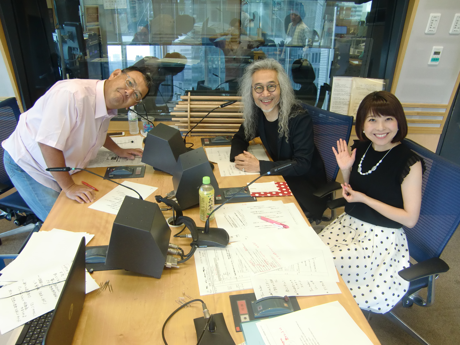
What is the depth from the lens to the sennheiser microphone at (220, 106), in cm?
233.2
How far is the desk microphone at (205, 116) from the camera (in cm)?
233.2
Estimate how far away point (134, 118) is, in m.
2.636
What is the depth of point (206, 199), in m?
1.630
